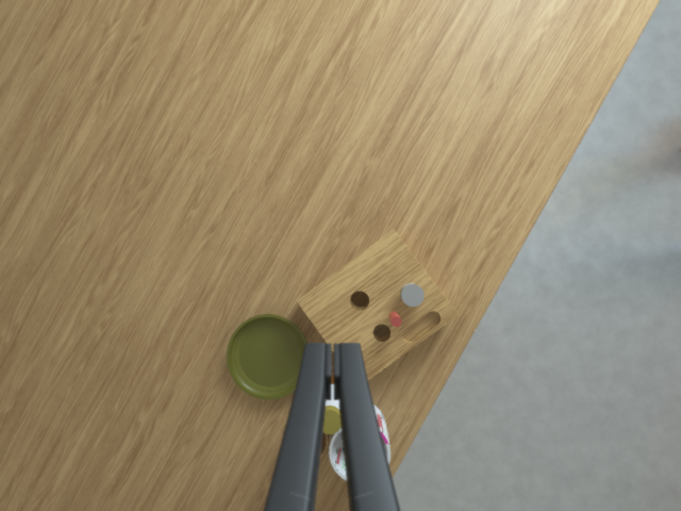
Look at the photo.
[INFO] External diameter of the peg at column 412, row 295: 3.3 cm
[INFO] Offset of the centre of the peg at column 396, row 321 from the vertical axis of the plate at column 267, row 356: 21.5 cm
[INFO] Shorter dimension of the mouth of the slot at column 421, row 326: 2.2 cm
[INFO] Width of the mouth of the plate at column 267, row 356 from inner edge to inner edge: 13.0 cm
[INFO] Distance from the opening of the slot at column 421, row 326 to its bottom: 1.0 cm
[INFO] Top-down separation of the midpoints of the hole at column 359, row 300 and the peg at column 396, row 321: 5.6 cm
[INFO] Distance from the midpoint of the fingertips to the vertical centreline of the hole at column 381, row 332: 7.7 cm
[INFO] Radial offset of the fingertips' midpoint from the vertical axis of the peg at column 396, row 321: 7.0 cm
